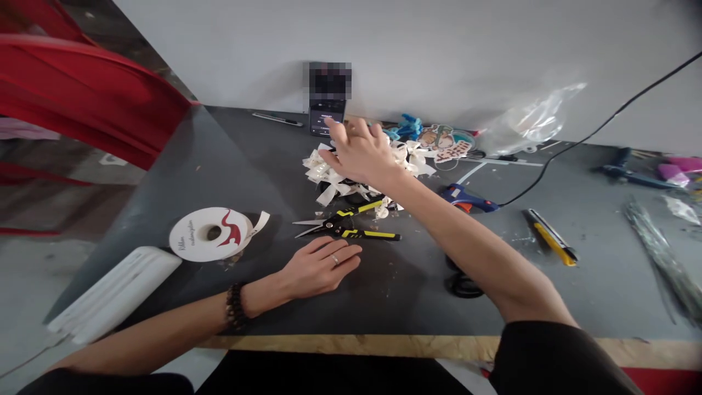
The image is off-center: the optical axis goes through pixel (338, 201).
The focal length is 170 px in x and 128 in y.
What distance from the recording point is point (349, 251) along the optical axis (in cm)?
25.8

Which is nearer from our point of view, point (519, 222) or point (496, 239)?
point (496, 239)

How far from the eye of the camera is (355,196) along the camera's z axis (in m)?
0.362

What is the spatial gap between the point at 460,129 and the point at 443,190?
0.232 meters

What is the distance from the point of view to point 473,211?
372 mm

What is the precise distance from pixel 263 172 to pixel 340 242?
0.851ft

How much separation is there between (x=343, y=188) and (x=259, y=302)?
26.6 centimetres

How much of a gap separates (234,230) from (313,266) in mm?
159

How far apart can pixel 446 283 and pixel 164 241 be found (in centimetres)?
49.4

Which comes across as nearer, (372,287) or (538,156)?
(372,287)

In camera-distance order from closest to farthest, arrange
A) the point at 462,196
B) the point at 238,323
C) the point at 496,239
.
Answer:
1. the point at 496,239
2. the point at 238,323
3. the point at 462,196

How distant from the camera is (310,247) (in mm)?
258

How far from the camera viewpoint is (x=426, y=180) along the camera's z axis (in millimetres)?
401

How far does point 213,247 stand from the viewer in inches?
11.01

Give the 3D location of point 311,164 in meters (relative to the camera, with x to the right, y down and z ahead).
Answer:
(-0.054, -0.101, 0.352)

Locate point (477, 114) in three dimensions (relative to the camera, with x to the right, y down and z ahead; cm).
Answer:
(31.2, -25.8, 38.7)

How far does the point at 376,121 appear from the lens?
0.449 meters

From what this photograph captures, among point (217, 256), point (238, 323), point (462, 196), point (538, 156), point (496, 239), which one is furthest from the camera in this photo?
point (538, 156)

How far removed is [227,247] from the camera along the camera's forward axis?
280mm

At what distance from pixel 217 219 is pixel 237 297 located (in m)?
0.161

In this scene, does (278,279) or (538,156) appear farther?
(538,156)

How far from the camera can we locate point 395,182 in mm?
240

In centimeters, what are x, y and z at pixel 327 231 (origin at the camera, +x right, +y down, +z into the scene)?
(-2.0, 7.3, 32.0)
